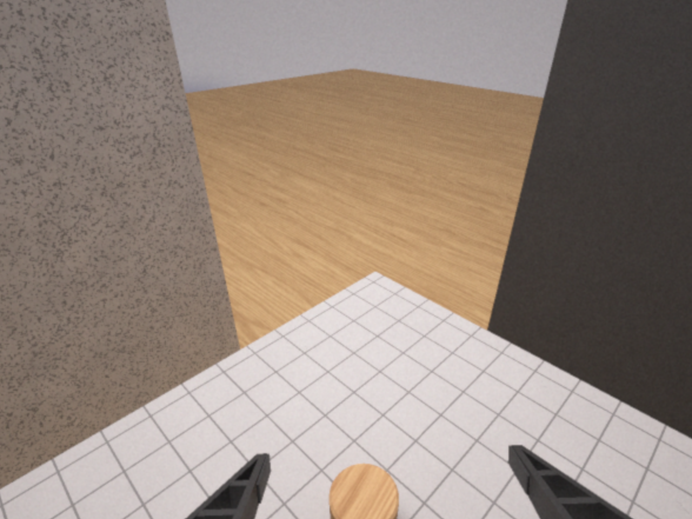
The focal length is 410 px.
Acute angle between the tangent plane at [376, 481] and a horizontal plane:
0 deg
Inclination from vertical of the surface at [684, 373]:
0 deg
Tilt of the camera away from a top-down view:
58 deg
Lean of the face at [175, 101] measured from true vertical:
0 deg
